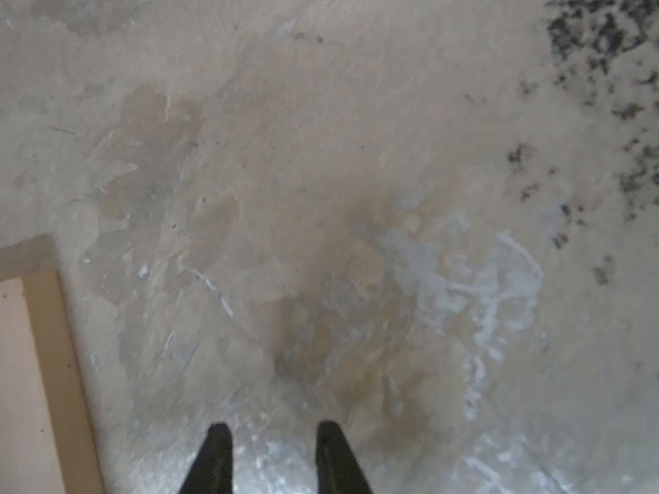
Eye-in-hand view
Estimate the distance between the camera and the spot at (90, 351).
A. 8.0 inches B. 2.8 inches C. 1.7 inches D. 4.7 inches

D. 4.7 inches

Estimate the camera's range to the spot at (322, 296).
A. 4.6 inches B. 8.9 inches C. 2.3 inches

A. 4.6 inches

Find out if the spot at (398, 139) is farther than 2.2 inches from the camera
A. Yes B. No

A. Yes

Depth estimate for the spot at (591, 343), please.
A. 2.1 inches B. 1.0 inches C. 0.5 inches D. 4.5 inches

D. 4.5 inches

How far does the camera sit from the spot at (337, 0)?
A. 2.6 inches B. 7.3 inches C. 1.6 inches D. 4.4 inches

D. 4.4 inches

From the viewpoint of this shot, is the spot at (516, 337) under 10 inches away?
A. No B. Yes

B. Yes

